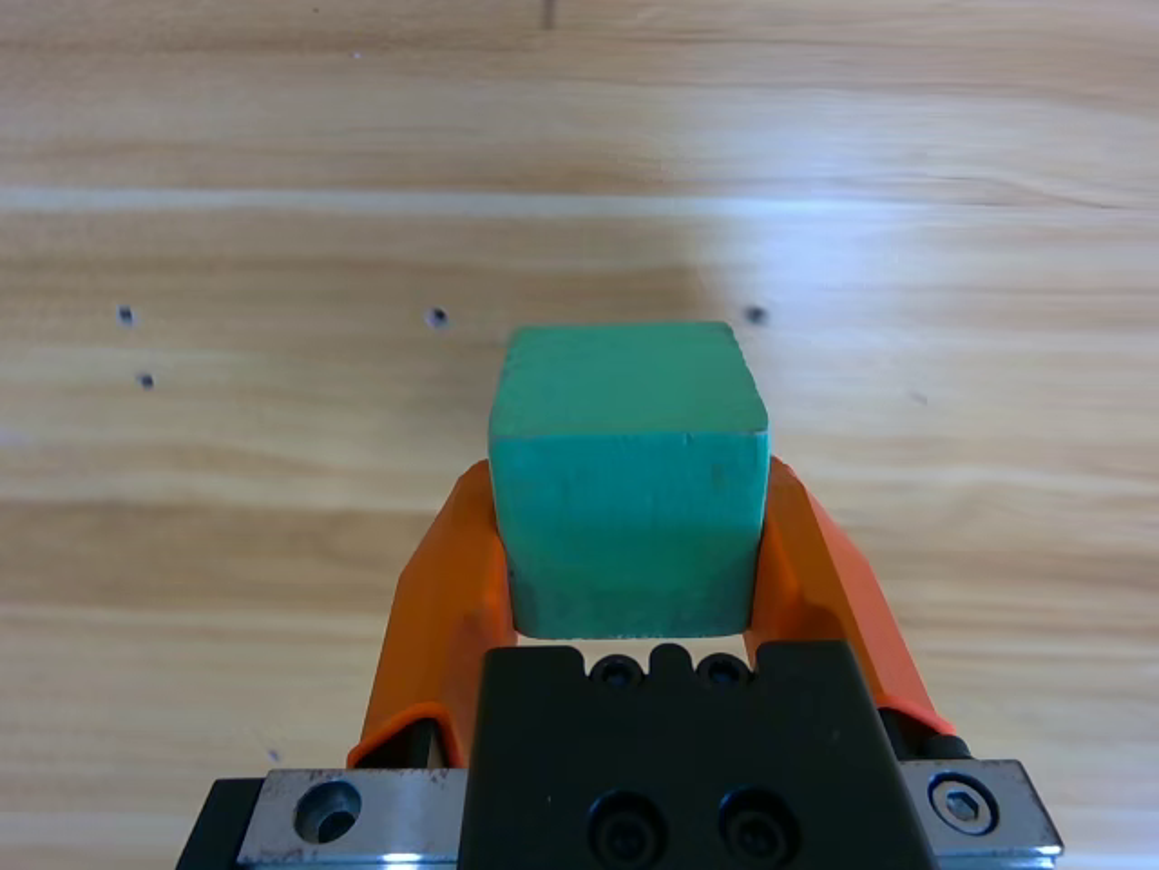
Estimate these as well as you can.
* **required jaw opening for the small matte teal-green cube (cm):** 4.0
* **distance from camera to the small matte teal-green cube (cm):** 10.5
